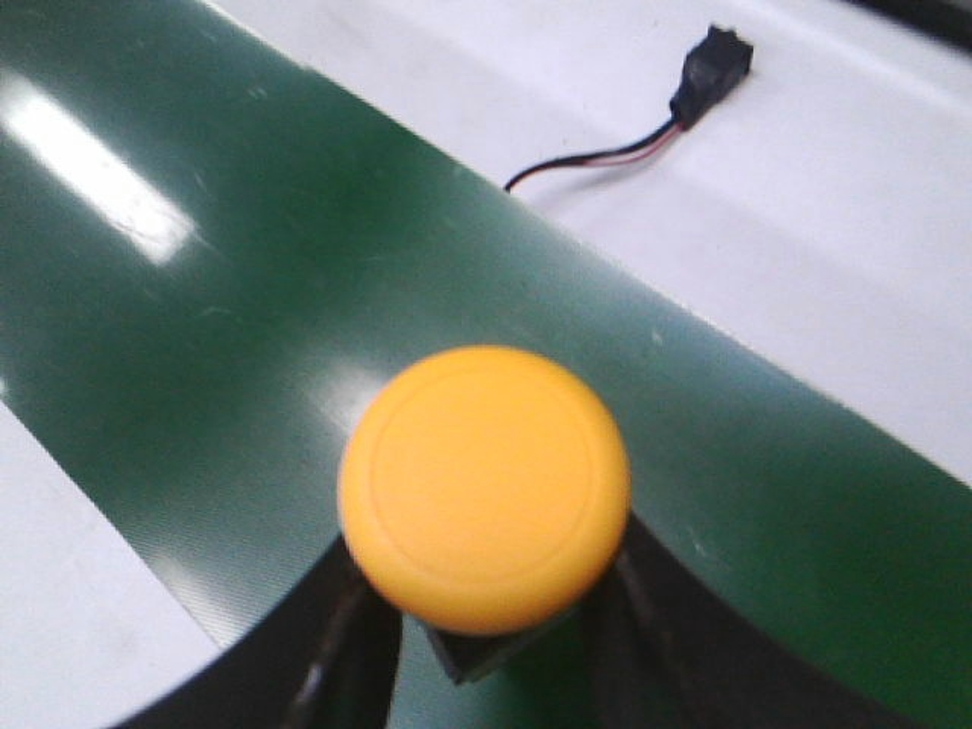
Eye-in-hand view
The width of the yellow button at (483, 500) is 3.2 cm.
